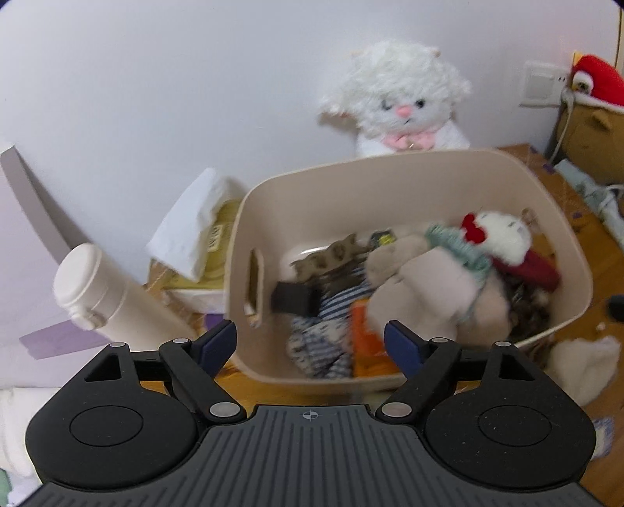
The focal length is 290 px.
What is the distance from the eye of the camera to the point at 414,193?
294 mm

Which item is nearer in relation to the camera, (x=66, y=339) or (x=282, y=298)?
(x=282, y=298)

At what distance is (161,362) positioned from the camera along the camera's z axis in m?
0.091

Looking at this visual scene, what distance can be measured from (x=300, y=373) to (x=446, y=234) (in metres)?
0.181

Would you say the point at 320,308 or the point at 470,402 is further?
the point at 320,308

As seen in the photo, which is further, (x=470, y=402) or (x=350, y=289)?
(x=350, y=289)

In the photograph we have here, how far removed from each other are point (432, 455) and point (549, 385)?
0.159 ft

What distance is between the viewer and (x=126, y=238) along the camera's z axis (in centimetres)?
41.9

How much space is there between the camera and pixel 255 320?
25.9 centimetres

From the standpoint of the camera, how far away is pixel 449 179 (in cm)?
27.7

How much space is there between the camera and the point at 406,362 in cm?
11.5

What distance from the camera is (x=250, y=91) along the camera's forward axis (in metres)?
0.291

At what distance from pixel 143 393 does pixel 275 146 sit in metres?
0.348

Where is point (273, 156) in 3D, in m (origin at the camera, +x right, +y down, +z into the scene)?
(-0.039, -0.150, 0.367)

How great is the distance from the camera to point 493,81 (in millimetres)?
293

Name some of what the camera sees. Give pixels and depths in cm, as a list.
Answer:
- beige plastic bin [409, 171]: 27.5 cm
- tissue pack [191, 226]: 28.8 cm
- cream bottle [97, 292]: 19.3 cm
- white plush cat [405, 97]: 22.9 cm

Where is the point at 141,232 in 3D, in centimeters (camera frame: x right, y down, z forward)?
(-25.5, -6.2, 41.8)

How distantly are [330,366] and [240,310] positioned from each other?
9.8 cm
